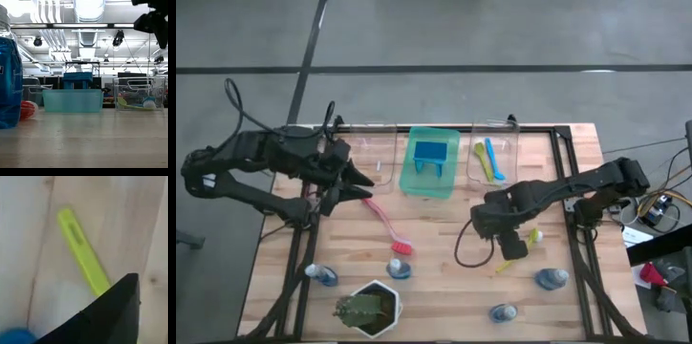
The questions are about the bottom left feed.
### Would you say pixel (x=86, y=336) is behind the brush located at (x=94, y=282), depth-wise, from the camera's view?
no

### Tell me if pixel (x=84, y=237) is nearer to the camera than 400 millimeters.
yes

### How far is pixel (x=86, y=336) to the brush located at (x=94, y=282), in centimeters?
about 19.1 centimeters

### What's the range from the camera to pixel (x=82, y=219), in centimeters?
about 25.6 centimeters

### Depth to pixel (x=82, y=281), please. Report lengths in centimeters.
about 27.4 centimeters

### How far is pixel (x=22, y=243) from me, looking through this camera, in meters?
about 0.277 meters

